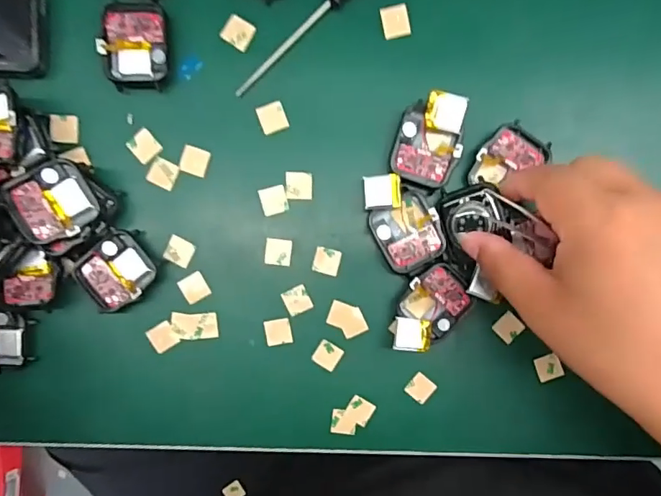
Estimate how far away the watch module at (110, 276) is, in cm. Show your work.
Edges: (89, 296), (144, 249)
Physical size ≈ 4.3 cm
Size in the image = √((144 - 89)² + (296 - 249)²) = 72 px
Focal length ≈ 510 px
Distance = focal length × physical size / size in the image = 510 × 4.3 / 72 = 30.5 cm
